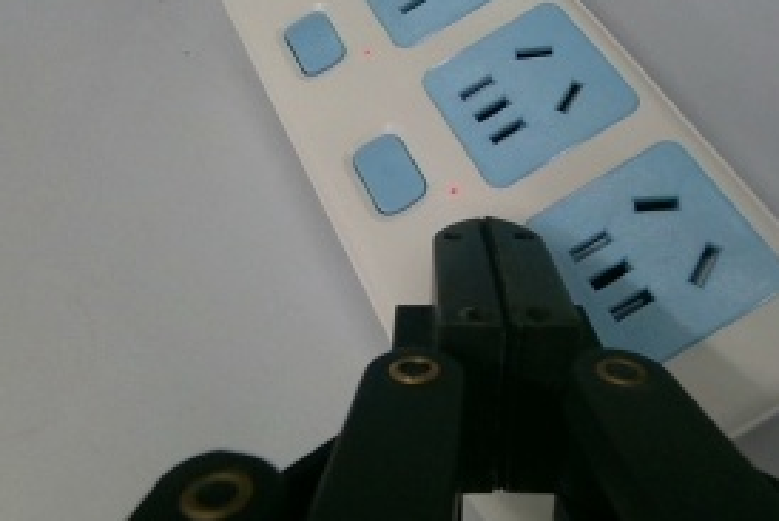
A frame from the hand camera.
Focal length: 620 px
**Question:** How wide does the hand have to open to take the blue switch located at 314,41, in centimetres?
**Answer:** Maybe 1.1 cm.

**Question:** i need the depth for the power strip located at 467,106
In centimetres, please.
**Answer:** Approximately 12.9 cm.

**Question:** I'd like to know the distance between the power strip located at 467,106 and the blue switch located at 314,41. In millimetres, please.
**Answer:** Roughly 43 mm.

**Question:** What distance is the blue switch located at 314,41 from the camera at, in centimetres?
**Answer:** I'd say 14.6 cm.

